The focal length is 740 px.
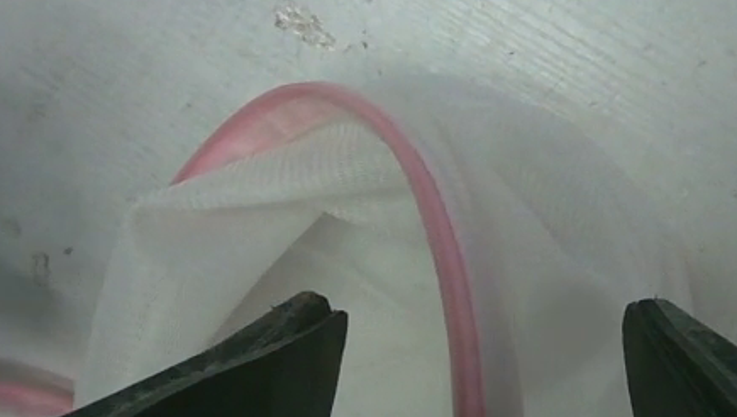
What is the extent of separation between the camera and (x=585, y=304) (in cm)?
22.3

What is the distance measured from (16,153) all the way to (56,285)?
4.6 cm

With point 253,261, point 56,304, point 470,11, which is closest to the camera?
point 253,261

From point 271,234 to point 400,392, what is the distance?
80 mm

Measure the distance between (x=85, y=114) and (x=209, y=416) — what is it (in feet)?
0.64

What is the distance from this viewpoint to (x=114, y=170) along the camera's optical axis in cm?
26.2

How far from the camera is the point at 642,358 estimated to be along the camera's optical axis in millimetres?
130

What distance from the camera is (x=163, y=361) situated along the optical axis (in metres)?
0.20

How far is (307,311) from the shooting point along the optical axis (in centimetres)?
13.4

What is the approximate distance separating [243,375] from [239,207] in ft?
0.33

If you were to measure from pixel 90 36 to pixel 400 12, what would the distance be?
0.10 metres

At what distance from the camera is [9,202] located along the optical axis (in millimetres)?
271

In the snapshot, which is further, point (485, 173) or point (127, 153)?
point (127, 153)

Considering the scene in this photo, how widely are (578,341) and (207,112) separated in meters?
0.14

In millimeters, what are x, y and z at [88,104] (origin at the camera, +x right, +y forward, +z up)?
(-90, 261, 34)

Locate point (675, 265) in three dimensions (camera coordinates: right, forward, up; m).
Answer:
(0.099, 0.224, -0.018)

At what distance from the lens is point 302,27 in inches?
9.52

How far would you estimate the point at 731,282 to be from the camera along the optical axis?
0.724 feet

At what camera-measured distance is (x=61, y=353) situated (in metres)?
0.27

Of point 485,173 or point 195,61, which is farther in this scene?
point 195,61

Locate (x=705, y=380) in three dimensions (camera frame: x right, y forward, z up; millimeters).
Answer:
(44, 91, -23)

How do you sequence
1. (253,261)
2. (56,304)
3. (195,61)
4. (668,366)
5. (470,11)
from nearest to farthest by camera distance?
(668,366)
(253,261)
(470,11)
(195,61)
(56,304)

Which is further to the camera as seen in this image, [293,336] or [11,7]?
[11,7]
